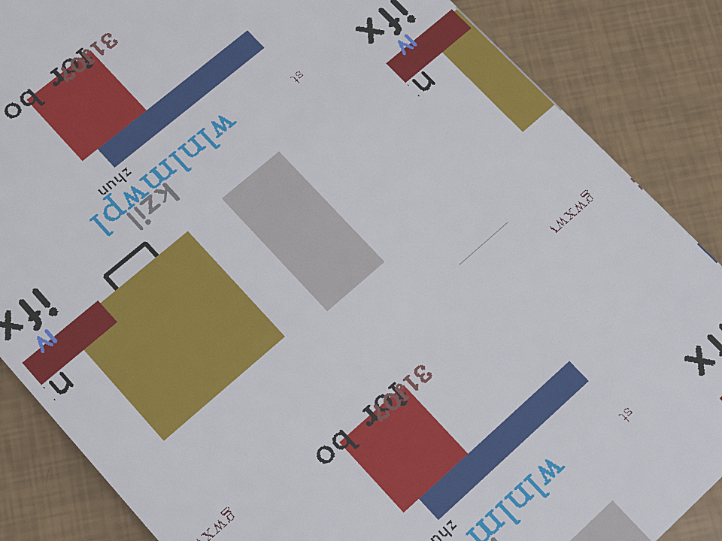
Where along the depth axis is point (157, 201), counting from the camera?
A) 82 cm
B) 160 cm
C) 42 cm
C
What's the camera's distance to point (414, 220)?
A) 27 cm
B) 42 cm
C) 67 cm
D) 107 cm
B
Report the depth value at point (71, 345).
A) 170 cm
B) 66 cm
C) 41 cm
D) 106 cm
C
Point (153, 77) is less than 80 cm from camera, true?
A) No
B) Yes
B
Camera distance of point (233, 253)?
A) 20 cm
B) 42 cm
B
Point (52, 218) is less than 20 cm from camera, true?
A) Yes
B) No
B
